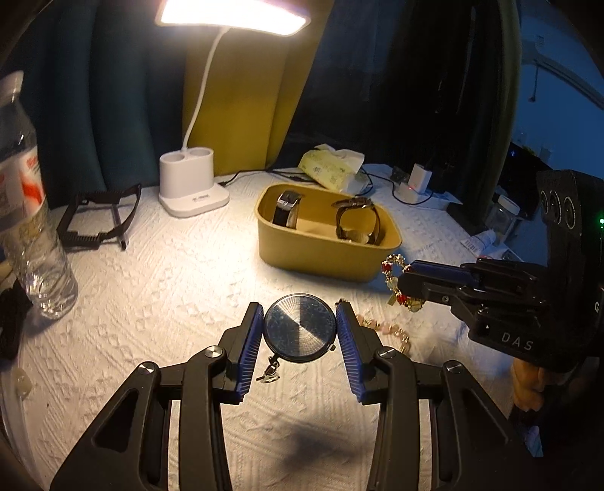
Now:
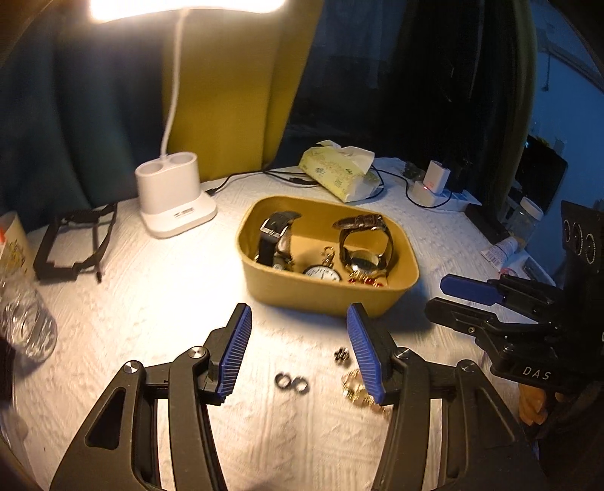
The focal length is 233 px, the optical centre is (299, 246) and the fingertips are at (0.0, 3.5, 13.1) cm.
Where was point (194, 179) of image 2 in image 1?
[209, 171]
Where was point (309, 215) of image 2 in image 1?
[311, 200]
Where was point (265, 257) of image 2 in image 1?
[280, 221]
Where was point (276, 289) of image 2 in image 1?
[286, 250]
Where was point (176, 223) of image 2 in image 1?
[195, 206]
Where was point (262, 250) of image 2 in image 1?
[276, 217]
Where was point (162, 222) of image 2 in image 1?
[182, 204]
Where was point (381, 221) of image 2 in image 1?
[370, 201]
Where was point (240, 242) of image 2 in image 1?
[258, 210]
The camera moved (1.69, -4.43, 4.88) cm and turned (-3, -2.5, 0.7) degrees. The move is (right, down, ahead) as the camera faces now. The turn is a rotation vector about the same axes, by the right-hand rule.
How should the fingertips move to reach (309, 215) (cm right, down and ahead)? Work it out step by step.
Same point in image 1: (311, 200)
Lens distortion: small
Without the rotation = (311, 200) rotated by (3, 2.5, -0.7) degrees = (321, 187)
Parallax in y = 187 - 215 = -28 px
Pixels from centre = 187 - 246 = -59 px
Depth = (focal length * move down - pixels from centre * move ahead) / parallax = (233 * (-4.43) - (-59) * 4.88) / (-28) = (-1032.19 - (-287.92)) / (-28) = -744.27 / (-28) = 26.6 cm
Right of the camera = (x - centre x) * depth / focal length = (309 - 299) * 26.6 / 233 = 1.1 cm
Down from the camera = (y - centre y) * depth / focal length = (215 - 246) * 26.6 / 233 = -3.5 cm
From the fingertips = (right, down, depth) - fingertips = (1.1, -3.5, 26.6) - (0.0, 3.5, 13.1) = (1.1, -7.0, 13.5) cm
Would closing now pinch that exact spot? no
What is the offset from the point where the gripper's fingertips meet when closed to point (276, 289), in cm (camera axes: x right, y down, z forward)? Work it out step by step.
Same point in image 1: (286, 250)
Lens distortion: small
Without the rotation = (286, 250) rotated by (3, 2.5, -0.7) degrees = (296, 238)
Parallax in y = 238 - 289 = -51 px
Pixels from centre = 238 - 246 = -8 px
Depth = (focal length * move down - pixels from centre * move ahead) / parallax = (233 * (-4.43) - (-8) * 4.88) / (-51) = (-1032.19 - (-39.04)) / (-51) = -993.15 / (-51) = 19.5 cm
Right of the camera = (x - centre x) * depth / focal length = (276 - 299) * 19.5 / 233 = -1.9 cm
Down from the camera = (y - centre y) * depth / focal length = (289 - 246) * 19.5 / 233 = 3.6 cm
From the fingertips = (right, down, depth) - fingertips = (-1.9, 3.6, 19.5) - (0.0, 3.5, 13.1) = (-1.9, 0.1, 6.4) cm
Would closing now pinch that exact spot? no
